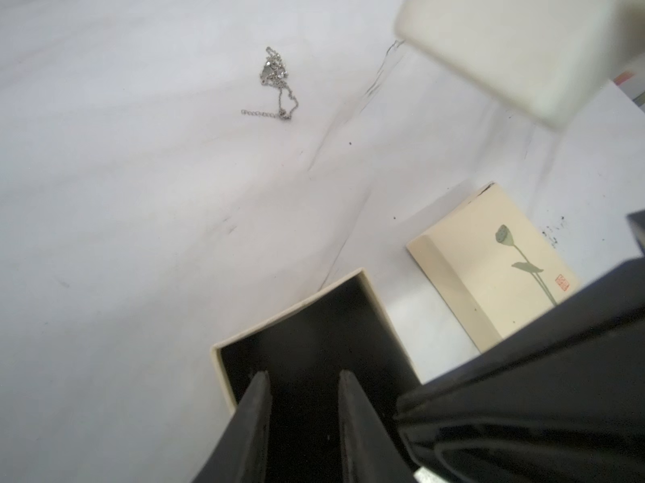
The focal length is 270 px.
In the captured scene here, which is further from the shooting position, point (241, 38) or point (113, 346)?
point (241, 38)

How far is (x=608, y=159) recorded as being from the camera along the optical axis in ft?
0.997

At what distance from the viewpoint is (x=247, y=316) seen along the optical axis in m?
0.155

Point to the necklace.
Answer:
[276,83]

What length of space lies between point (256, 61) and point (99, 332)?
221mm

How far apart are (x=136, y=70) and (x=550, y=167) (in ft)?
1.230

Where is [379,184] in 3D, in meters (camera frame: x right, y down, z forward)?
(0.043, -0.042, 0.214)

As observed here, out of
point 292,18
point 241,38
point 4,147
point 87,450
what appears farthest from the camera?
point 292,18

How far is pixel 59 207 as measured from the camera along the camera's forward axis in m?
0.149

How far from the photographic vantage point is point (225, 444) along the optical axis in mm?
64

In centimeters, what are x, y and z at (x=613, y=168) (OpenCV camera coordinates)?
(30.2, -7.2, 30.0)

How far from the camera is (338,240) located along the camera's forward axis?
0.188 metres

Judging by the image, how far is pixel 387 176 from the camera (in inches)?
8.63

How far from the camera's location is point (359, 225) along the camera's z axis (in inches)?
7.74

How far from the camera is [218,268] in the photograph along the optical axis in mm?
160

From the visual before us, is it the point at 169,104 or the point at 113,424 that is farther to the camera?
the point at 169,104

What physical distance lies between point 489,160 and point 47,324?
0.336 metres

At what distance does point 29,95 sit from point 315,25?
0.794 feet
